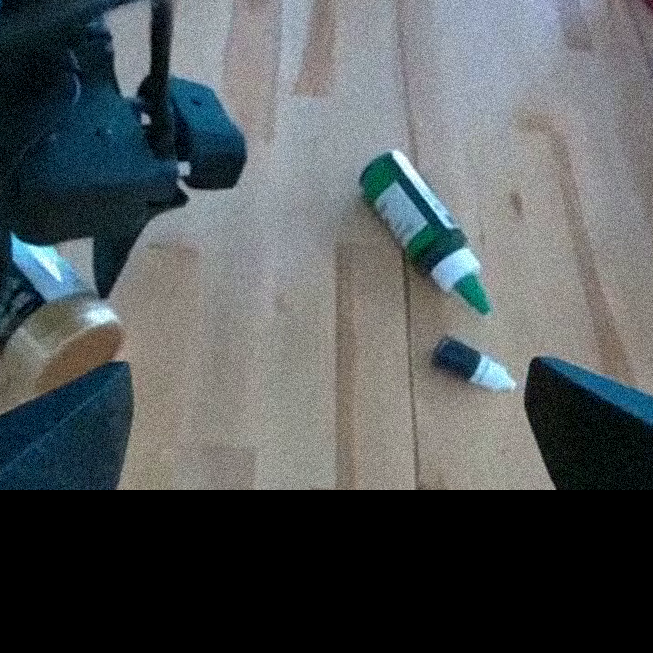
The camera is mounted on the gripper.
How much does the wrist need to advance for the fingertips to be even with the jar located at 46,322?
17.0 centimetres
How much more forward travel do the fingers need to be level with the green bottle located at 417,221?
26.0 centimetres
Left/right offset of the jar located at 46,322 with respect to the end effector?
Left by 12.8 centimetres
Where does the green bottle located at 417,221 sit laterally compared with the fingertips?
Right by 6.8 centimetres
